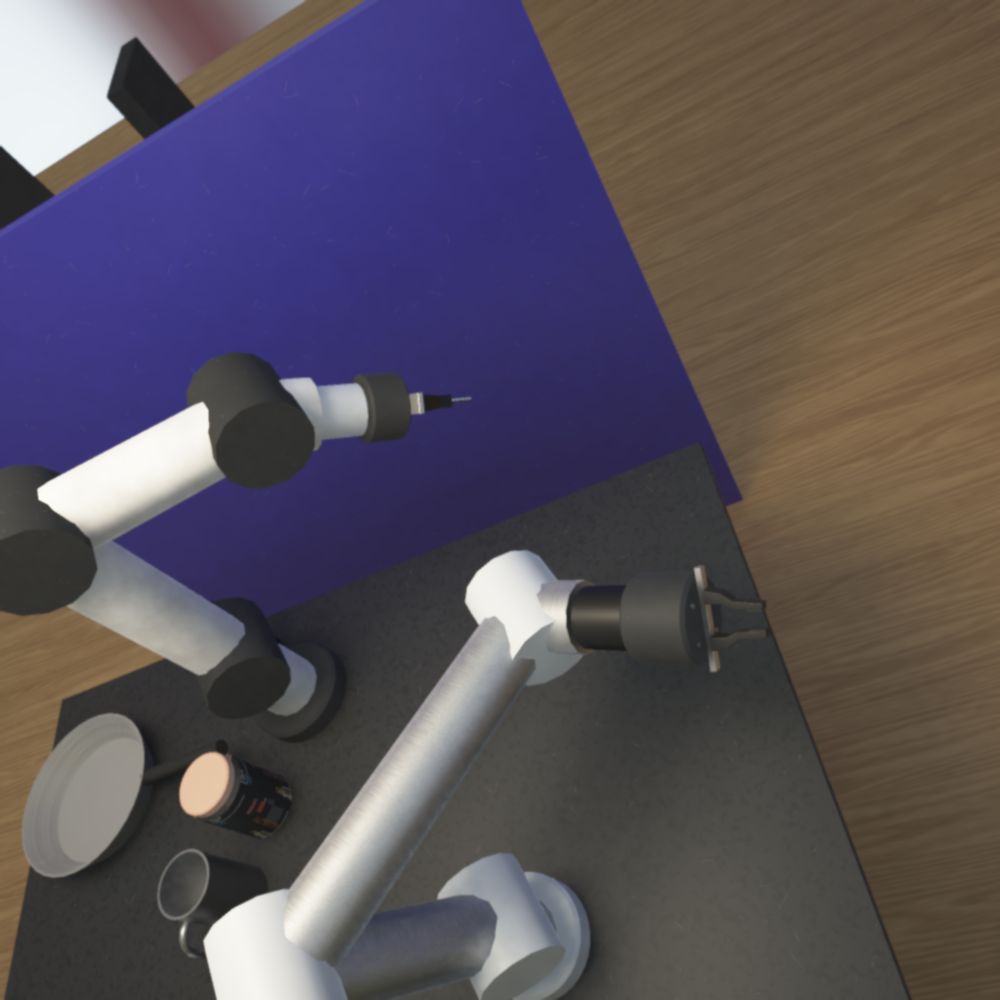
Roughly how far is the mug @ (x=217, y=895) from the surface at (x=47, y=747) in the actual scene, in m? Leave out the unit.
1.695
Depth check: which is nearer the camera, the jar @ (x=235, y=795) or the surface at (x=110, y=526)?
surface at (x=110, y=526)
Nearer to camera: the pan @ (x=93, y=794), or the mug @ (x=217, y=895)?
mug
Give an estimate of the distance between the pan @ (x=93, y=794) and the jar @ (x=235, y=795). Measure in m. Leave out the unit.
0.412
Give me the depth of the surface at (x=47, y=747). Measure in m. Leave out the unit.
2.404
